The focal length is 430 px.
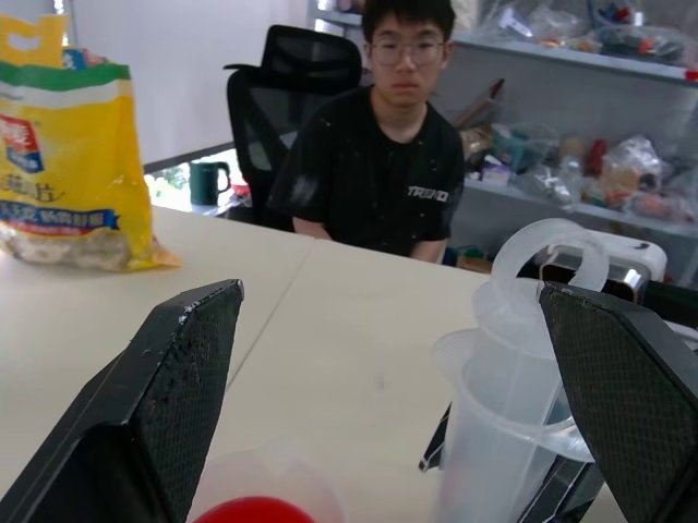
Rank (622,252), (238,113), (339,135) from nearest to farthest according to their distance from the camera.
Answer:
(622,252) → (339,135) → (238,113)

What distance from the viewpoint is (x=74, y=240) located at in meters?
0.49

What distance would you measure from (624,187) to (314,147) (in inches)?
44.93

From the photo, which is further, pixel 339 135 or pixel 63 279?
pixel 339 135

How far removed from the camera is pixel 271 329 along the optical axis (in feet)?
1.63

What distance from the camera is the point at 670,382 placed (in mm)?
62

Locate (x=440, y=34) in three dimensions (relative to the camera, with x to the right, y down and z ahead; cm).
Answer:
(18.6, -46.6, 85.2)

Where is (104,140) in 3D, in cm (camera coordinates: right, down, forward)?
(-26.5, -13.8, 46.4)

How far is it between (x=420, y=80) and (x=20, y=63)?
67.8cm

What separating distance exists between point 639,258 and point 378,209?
863mm

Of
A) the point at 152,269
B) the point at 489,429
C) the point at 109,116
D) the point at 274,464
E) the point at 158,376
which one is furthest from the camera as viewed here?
the point at 152,269

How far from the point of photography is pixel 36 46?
0.41m

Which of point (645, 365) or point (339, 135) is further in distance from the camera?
point (339, 135)

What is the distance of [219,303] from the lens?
0.286 feet

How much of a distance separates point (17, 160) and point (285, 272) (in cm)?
33.4

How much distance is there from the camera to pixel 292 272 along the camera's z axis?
0.63 meters

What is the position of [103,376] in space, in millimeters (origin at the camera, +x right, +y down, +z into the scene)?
(-36, 16, 62)

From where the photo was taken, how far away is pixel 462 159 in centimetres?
104.1

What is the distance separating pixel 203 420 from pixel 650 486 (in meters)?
0.07

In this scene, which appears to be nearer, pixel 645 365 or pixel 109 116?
pixel 645 365

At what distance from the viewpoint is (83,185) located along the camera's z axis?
46.5 cm

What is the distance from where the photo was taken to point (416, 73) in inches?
33.94

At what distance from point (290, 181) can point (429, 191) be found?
0.33 m
